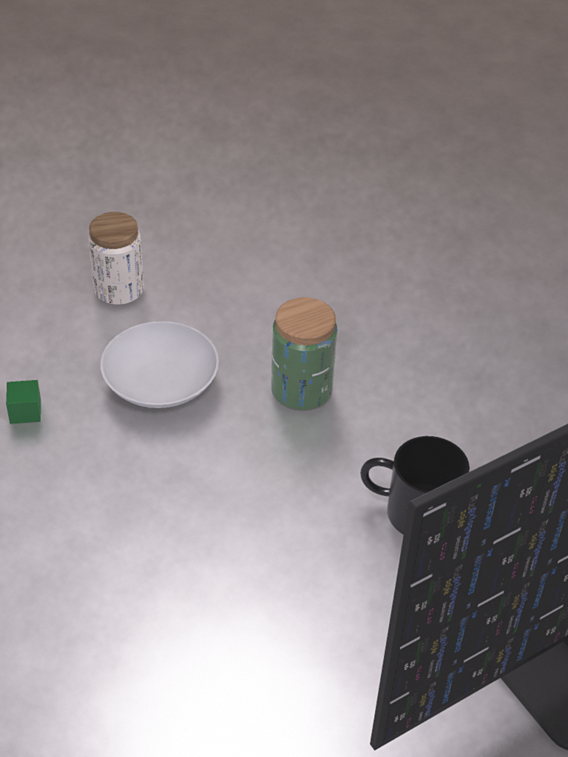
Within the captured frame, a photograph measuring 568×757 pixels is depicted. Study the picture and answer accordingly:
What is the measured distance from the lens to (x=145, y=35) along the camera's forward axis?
219.2 centimetres

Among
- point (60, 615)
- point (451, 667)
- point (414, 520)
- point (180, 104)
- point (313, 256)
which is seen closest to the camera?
point (414, 520)

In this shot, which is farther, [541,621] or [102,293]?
[102,293]

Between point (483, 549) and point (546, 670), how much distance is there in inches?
14.12

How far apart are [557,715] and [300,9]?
1.438 m

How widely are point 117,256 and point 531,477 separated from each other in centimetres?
80.9

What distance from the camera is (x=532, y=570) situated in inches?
43.48

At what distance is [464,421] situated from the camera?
1574mm

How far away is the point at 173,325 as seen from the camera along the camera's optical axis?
163.4 cm

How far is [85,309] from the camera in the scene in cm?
169.8

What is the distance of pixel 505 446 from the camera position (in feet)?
5.077

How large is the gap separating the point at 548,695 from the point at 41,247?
3.100 ft

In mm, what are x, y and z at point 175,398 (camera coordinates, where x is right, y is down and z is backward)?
(-137, 26, -1580)

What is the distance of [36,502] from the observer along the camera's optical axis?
1465 millimetres

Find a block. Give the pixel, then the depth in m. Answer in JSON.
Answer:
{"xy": [23, 401], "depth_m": 1.524}

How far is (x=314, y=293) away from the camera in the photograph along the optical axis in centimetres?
173.4

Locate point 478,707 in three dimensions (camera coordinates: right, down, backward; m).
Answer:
(0.201, 0.342, -1.295)

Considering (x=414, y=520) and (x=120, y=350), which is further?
(x=120, y=350)
